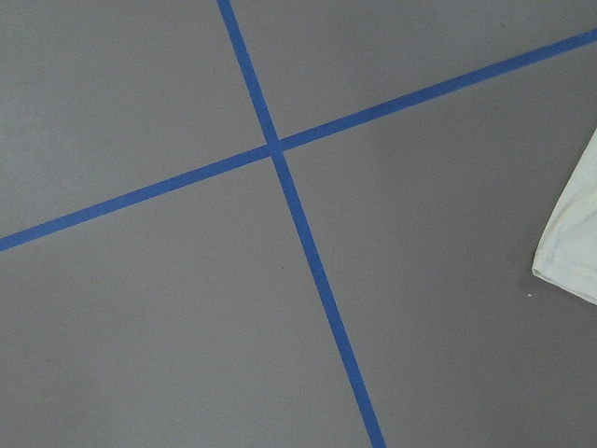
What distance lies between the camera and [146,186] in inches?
13.78

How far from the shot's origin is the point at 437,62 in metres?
0.348

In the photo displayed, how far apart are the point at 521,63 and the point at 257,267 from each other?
26.5 cm

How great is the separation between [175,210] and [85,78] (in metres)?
0.134

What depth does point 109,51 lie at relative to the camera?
1.177 feet

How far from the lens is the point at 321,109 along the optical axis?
0.349 metres

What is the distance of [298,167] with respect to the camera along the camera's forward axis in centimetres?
34.7

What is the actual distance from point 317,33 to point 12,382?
37.3 cm

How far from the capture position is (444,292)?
337 mm

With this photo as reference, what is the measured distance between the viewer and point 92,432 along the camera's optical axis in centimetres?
34.1

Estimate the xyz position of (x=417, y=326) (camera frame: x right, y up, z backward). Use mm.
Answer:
(92, -77, -336)

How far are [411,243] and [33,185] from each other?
31.0cm

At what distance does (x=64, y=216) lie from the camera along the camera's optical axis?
1.151 ft

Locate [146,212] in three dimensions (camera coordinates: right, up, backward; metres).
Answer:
(-0.122, 0.011, -0.349)

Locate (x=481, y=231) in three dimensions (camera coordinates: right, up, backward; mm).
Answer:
(143, -3, -338)

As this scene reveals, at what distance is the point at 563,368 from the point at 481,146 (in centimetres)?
18.1

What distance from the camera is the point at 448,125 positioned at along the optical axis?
1.129ft

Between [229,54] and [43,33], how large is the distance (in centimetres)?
16.0
